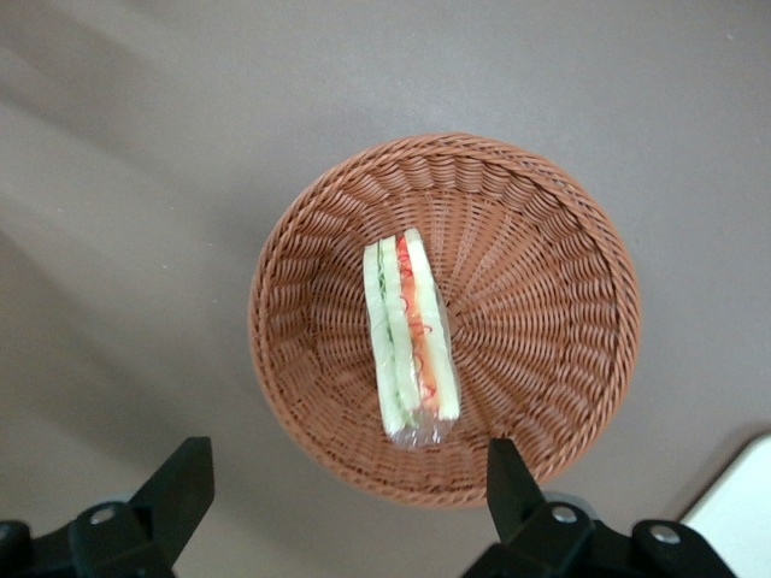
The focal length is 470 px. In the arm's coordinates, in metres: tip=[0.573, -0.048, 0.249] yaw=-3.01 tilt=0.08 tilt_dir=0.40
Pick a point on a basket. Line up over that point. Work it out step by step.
Basket: at (534, 271)
Where the gripper would land: (388, 327)
Gap right in the image ≈ 0.113 m
Gap up in the image ≈ 0.029 m
Image right, in the arm's axes = (cos(yaw), sin(yaw)) = (cos(-3.01), sin(-3.01)) = (-0.991, -0.131)
Image up, in the arm's axes = (-sin(yaw), cos(yaw)) = (0.131, -0.991)
Move = gap right * image right + gap up * image up = 0.113 * (-0.991, -0.131) + 0.029 * (0.131, -0.991) = (-0.108, -0.044) m
Target = tip + move = (0.573, -0.048) + (-0.108, -0.044) = (0.465, -0.092) m
Distance to move = sqrt((-0.108)^2 + (-0.044)^2) = 0.117 m
Already lined up (within 0.02 m)? 0.117 >= 0.02, so no
